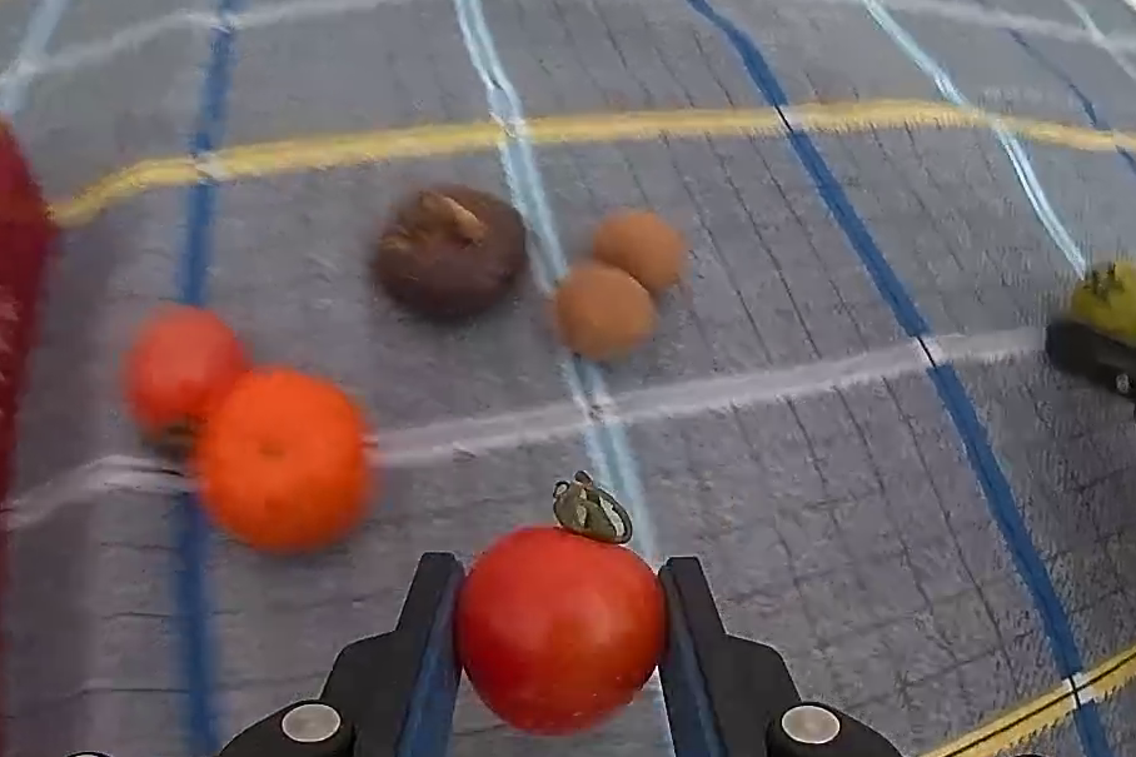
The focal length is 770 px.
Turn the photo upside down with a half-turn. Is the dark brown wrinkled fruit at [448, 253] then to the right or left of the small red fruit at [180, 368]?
left

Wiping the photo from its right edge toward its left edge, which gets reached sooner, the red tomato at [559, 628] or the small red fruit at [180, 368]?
the red tomato

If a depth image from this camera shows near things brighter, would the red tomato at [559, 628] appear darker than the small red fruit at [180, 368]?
no

